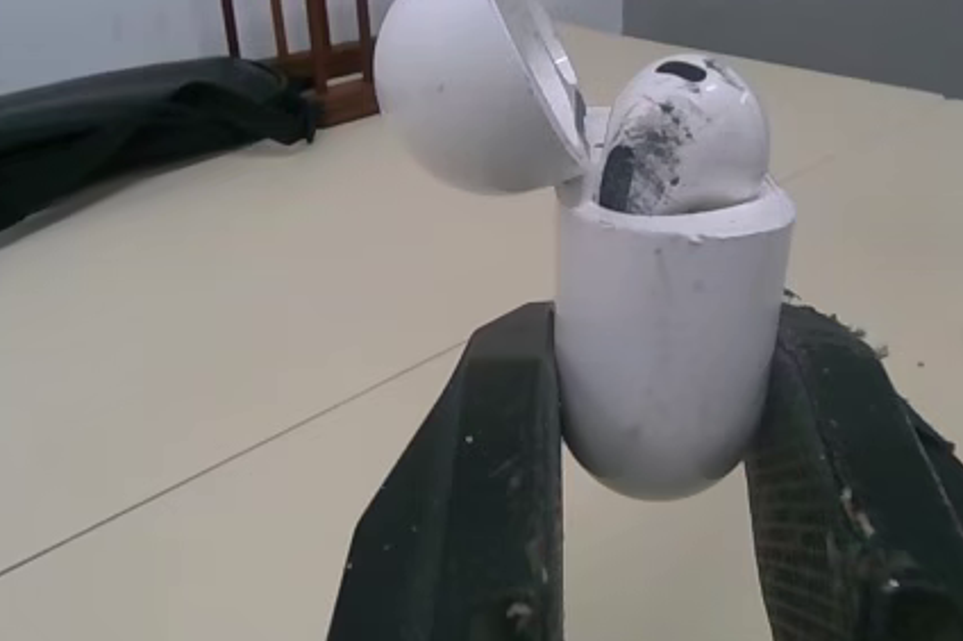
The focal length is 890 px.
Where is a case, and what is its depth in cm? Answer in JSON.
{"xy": [668, 330], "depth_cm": 7.3}
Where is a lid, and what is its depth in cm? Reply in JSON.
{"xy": [469, 69], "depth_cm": 6.9}
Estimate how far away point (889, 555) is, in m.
0.060
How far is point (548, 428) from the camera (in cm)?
7.0
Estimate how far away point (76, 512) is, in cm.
24.0
